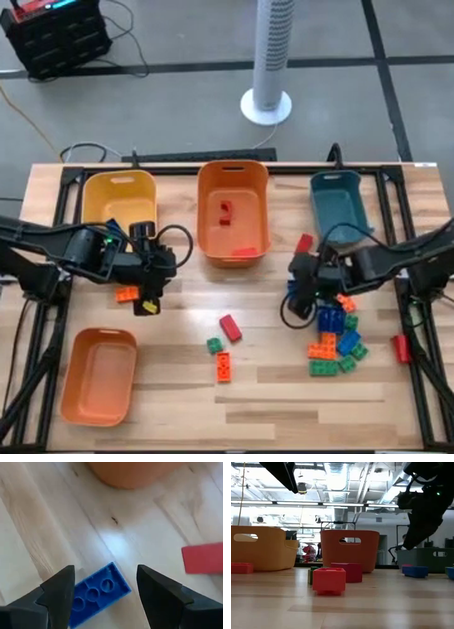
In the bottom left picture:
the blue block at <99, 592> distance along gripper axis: 2.6 centimetres.
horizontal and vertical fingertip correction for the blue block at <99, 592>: 0.1 centimetres to the left / 3.4 centimetres down.
